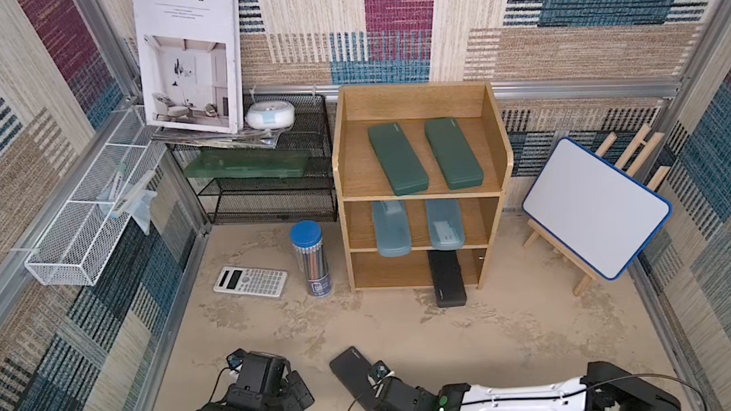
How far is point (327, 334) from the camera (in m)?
1.005
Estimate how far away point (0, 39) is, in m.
0.636
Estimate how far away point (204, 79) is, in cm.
81.6
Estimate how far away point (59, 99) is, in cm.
74.9
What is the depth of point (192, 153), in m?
1.085
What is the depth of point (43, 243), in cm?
66.7
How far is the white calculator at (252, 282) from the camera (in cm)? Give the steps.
True span ~ 18.1 cm
Edges: (215, 279), (288, 284)
Span in pixels = sqrt((288 - 215)**2 + (284 - 279)**2) = 73 px
Focal length ~ 440 px
Depth = focal length * true span / span in pixels = 440 * 18.1 / 73 = 109.1 cm
